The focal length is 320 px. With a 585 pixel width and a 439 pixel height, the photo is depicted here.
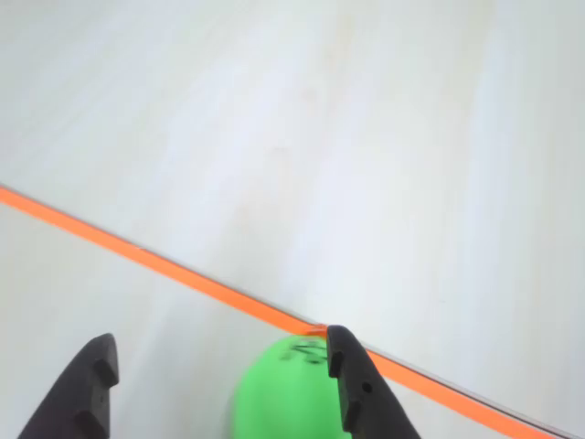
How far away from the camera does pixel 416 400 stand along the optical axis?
0.504 feet

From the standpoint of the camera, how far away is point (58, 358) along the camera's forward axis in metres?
0.164

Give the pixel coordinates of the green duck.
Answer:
[288,397]

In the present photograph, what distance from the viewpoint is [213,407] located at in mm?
151
